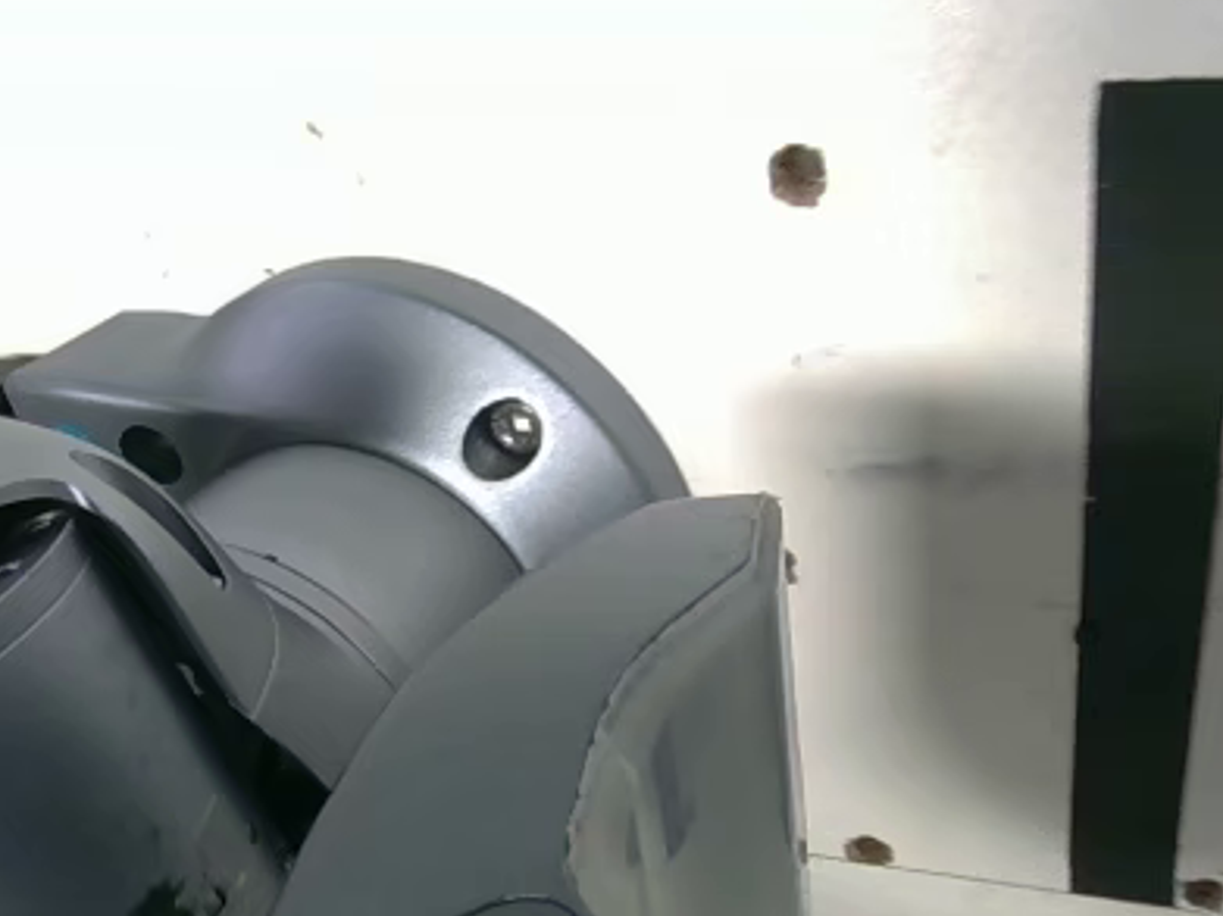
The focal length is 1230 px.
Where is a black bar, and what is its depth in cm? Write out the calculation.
Location: (1158, 461)
Edge pixels: (1083, 479), (1216, 493)
Apparent span = sqrt((1216 - 1083)^2 + (493 - 479)^2) = 134 px
Actual span ≈ 2.0 cm
Depth = focal length * actual span / apparent span = 1230 * 2.0 / 134 = 18.4 cm
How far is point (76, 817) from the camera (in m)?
0.128
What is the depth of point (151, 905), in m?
0.136
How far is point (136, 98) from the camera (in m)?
0.195
